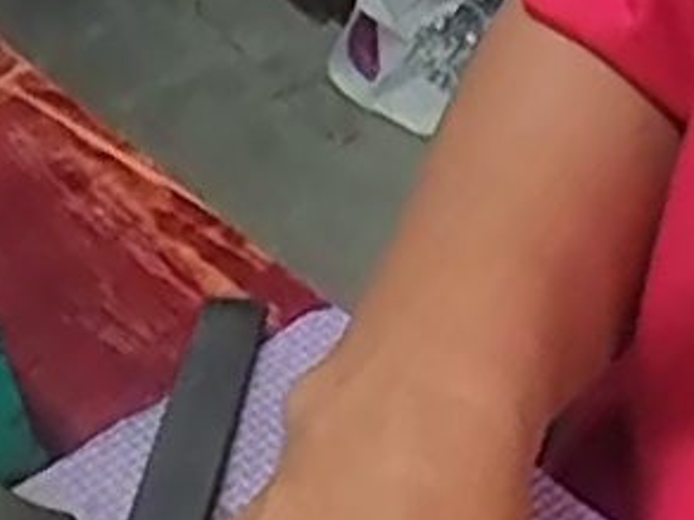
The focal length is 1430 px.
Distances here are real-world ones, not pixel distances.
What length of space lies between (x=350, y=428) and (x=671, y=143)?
0.115 meters

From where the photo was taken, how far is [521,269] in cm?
29.9

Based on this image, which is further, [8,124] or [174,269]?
[8,124]

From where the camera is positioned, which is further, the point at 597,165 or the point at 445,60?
the point at 445,60

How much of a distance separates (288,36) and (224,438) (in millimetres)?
1459

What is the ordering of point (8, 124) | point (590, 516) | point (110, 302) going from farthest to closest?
point (8, 124) > point (110, 302) > point (590, 516)

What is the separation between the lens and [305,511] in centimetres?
24.9

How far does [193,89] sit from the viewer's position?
180.8 cm

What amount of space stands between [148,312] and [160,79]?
1.426m

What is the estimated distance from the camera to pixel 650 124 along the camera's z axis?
330 millimetres

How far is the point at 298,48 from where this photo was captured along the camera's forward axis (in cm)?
175.8

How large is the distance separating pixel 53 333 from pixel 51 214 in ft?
0.172

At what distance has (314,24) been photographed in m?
1.765

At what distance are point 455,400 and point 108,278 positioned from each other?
17.2cm

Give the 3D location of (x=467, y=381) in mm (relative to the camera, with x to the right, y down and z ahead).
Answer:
(23, 23, 271)

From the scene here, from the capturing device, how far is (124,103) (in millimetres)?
1793

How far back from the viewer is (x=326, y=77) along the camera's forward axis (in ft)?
5.551

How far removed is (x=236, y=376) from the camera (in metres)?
0.363

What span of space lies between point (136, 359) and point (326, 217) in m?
1.326

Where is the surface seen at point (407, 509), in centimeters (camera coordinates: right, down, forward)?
(1.0, 4.3, 24.5)

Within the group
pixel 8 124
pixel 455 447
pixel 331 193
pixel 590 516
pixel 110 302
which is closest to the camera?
pixel 455 447

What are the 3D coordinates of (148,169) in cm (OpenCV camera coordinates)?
(-6.2, -2.8, 44.9)

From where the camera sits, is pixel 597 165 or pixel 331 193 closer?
pixel 597 165
